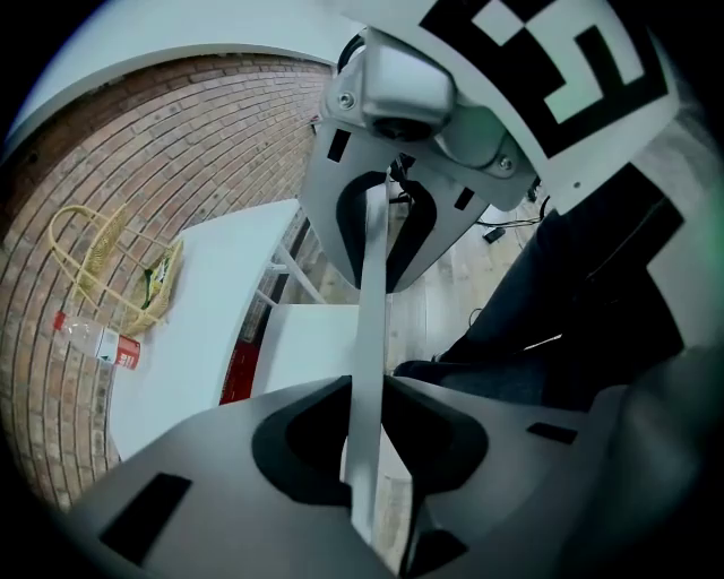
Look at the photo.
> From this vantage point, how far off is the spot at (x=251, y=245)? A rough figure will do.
0.31 m or so.
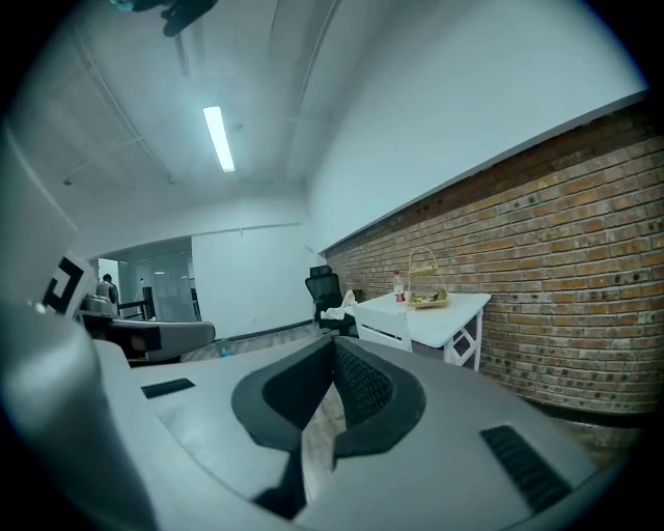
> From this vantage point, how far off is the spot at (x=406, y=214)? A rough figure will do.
1.18 m or so.
